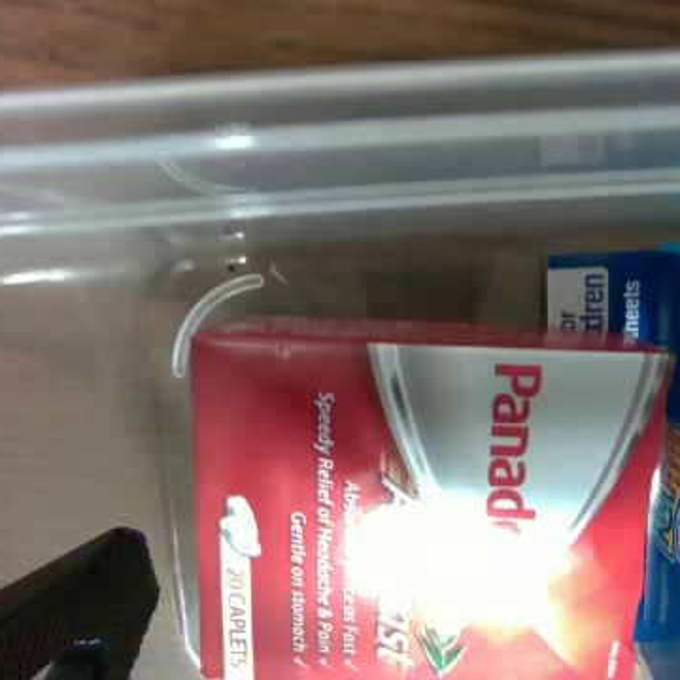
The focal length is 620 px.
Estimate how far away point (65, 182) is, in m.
0.139
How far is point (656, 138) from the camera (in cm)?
14.1
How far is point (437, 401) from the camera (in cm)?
11.0
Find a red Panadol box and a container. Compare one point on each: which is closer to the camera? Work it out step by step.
Red Panadol box: pixel (429, 452), depth ≈ 11.1 cm
Container: pixel (59, 225), depth ≈ 14.1 cm
Compare the depths: 11.1 < 14.1
Closer to the camera: red Panadol box
